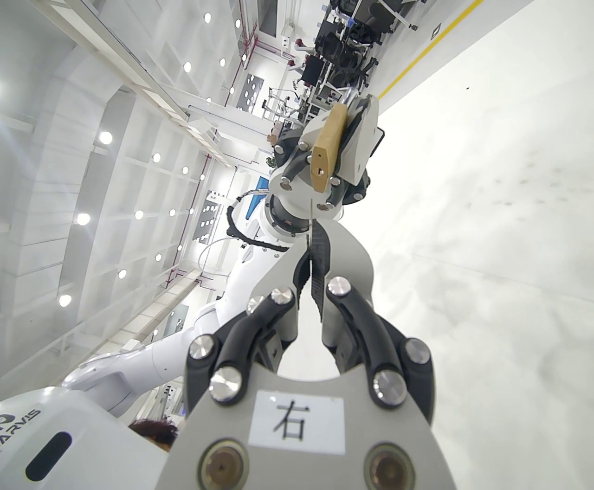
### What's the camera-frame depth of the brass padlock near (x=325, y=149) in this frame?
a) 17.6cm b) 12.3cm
b) 12.3cm

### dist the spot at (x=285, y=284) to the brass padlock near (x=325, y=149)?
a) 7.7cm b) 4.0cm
a) 7.7cm

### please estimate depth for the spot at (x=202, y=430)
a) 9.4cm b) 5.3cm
b) 5.3cm

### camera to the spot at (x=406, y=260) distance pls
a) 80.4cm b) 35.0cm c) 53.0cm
b) 35.0cm

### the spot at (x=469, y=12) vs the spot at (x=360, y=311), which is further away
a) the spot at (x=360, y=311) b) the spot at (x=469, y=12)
b) the spot at (x=469, y=12)

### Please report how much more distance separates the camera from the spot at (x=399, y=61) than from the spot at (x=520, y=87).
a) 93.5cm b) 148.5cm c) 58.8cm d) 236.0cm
d) 236.0cm

